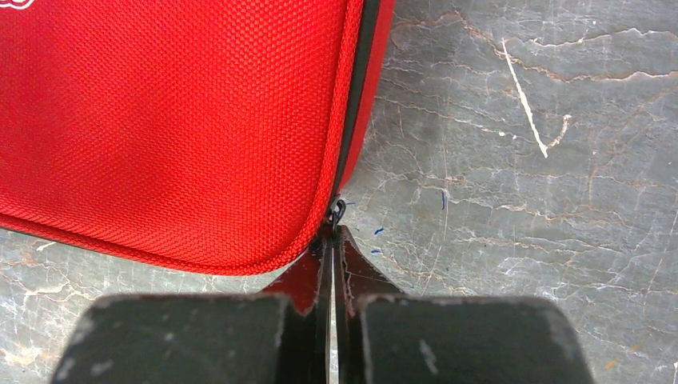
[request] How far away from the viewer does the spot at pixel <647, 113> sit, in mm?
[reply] 183 millimeters
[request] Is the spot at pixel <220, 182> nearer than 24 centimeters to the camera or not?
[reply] yes
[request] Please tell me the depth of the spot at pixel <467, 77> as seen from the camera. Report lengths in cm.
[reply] 19.1 centimeters
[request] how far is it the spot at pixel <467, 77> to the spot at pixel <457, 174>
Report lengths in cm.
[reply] 5.4 centimeters
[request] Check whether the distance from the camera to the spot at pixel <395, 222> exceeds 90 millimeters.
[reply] yes
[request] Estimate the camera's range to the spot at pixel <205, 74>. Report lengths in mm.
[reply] 109 millimeters
